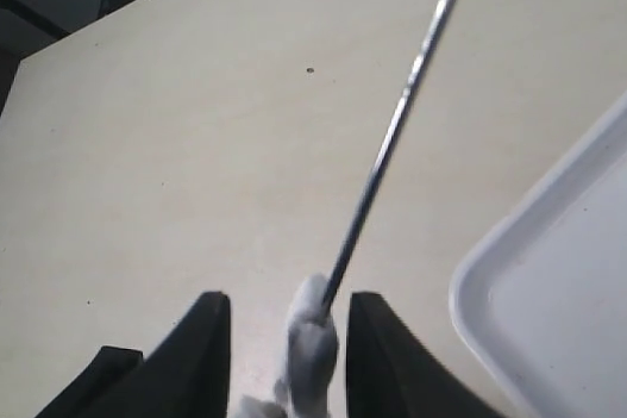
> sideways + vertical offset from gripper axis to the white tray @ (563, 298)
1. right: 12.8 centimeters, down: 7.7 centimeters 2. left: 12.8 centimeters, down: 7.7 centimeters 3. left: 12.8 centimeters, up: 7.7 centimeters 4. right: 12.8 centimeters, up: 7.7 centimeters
1
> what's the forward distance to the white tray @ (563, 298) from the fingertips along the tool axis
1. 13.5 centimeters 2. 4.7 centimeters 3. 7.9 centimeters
1
